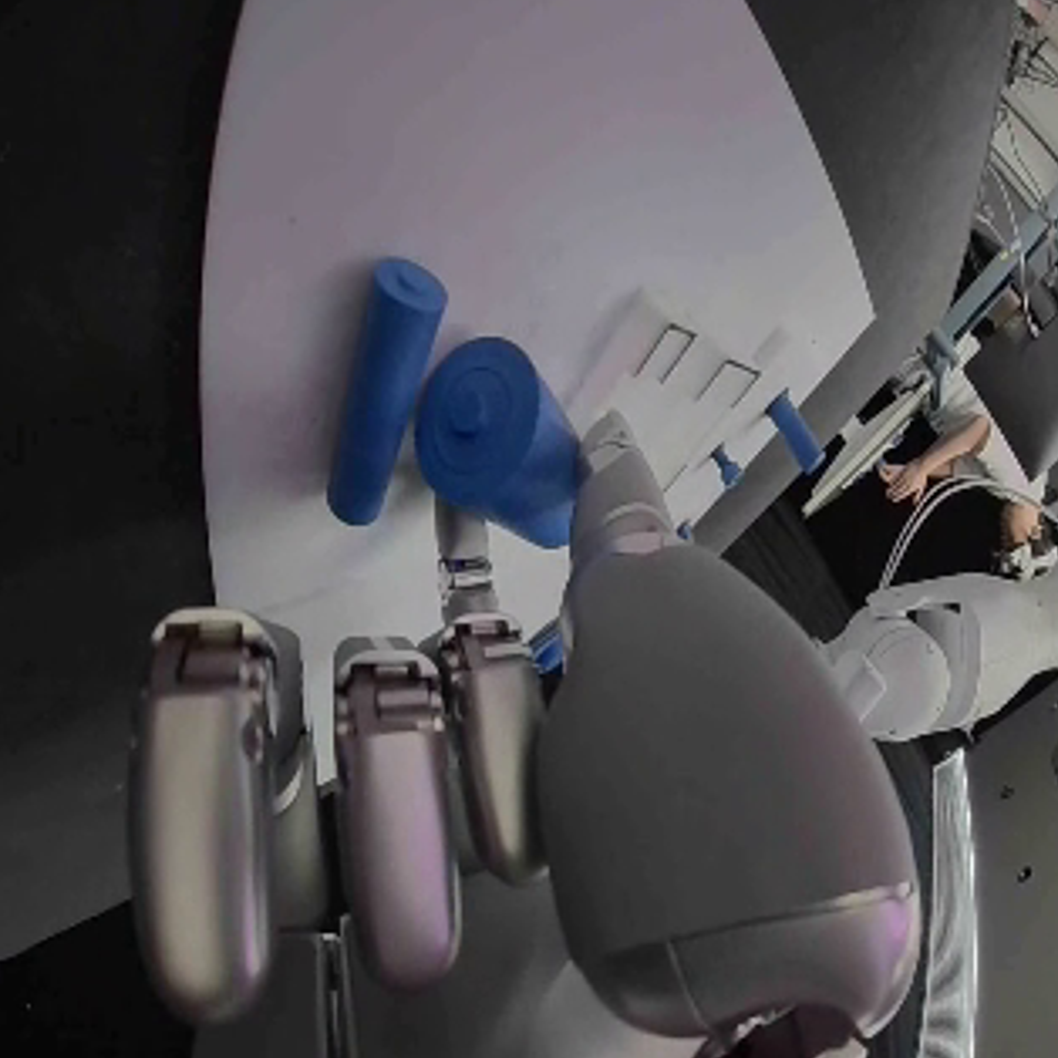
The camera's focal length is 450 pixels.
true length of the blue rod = 49 mm
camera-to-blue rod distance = 75 mm
